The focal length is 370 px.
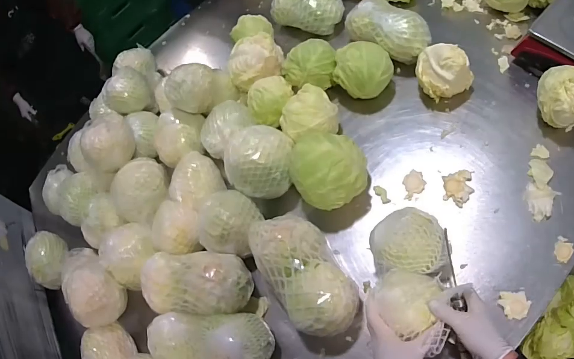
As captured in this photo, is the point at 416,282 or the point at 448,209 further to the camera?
the point at 448,209

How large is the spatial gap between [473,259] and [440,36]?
1.793ft

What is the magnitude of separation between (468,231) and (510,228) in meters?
0.075

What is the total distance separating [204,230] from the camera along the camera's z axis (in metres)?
0.609

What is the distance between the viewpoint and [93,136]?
27.49 inches

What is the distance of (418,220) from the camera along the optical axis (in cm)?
48.6

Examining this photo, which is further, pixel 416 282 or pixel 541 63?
pixel 541 63

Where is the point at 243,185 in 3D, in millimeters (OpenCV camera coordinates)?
(-77, 10, 651)

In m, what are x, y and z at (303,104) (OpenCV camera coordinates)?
(0.027, -0.134, 0.655)

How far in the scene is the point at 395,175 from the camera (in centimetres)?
64.6

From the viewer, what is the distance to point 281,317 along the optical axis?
2.005 feet

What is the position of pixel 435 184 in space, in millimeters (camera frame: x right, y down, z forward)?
(257, 9, 609)

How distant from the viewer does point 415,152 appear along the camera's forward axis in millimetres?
652

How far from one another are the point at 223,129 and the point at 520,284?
1.952 ft

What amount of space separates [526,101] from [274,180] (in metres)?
0.516

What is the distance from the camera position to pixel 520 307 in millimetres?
463

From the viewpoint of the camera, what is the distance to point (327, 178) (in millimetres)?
567

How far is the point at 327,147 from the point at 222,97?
324mm

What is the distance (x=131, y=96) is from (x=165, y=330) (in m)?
0.526

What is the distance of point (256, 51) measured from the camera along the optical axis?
768 millimetres
